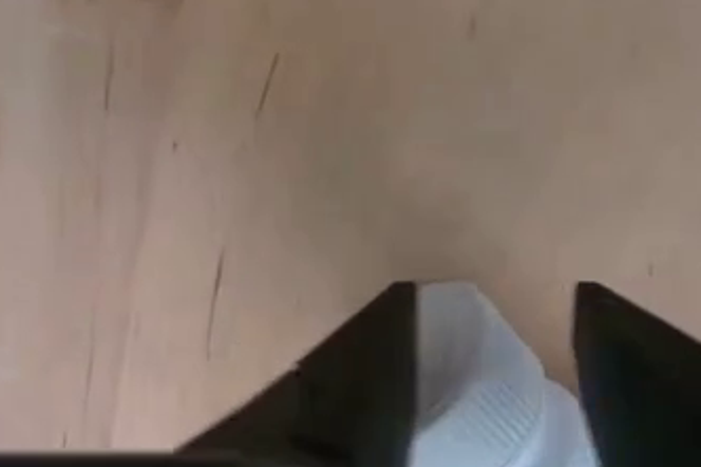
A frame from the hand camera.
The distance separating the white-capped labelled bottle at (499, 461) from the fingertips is 0.03 metres.
